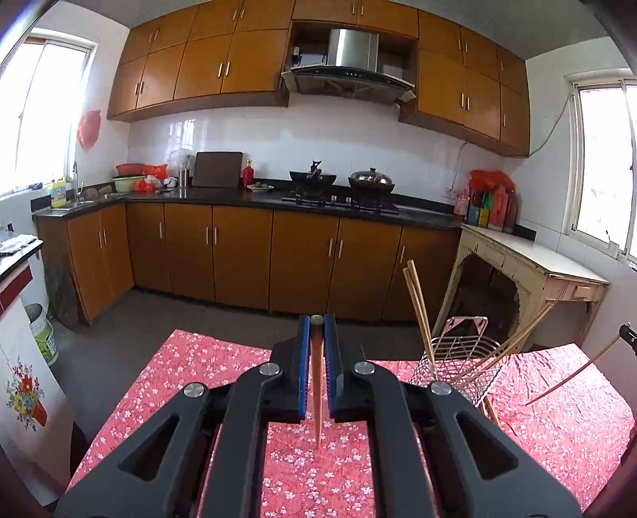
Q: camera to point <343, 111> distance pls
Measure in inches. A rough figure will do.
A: 65 inches
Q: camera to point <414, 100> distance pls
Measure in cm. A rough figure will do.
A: 130 centimetres
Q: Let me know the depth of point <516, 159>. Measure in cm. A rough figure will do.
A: 150 centimetres
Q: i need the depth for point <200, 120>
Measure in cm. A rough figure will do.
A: 166 centimetres
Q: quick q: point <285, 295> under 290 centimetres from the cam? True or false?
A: True
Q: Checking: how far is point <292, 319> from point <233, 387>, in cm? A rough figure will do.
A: 158 centimetres
